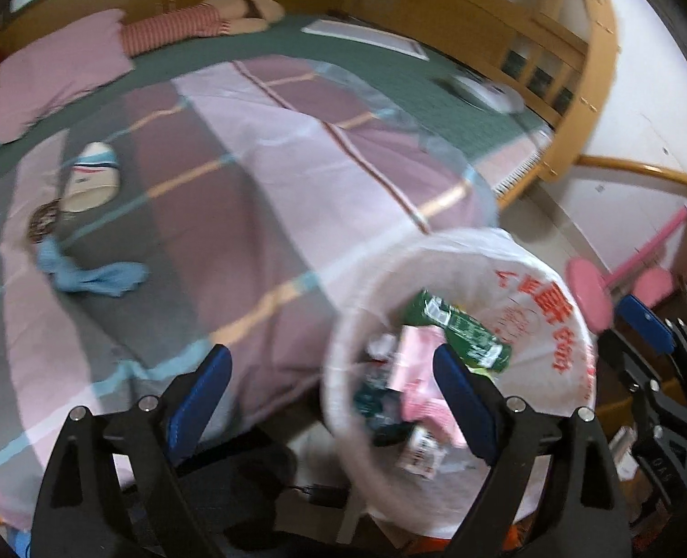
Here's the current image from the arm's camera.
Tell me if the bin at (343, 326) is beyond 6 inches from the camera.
yes
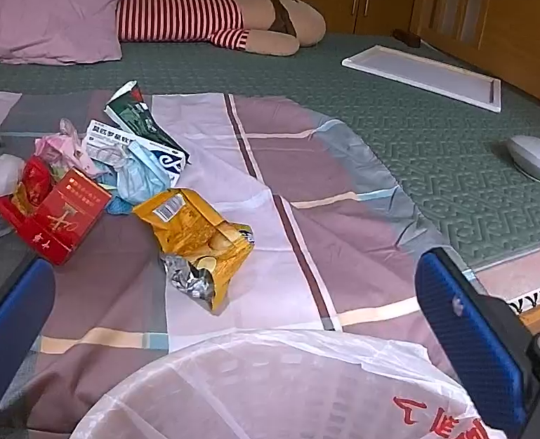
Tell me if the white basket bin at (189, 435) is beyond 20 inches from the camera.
no
